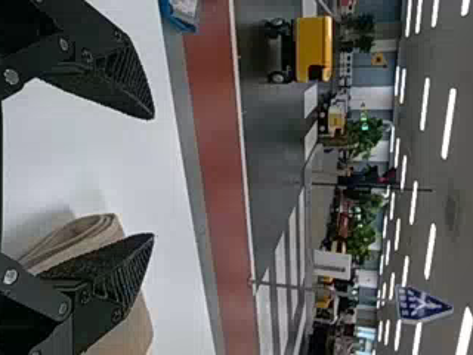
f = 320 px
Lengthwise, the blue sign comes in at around 0.5 metres.
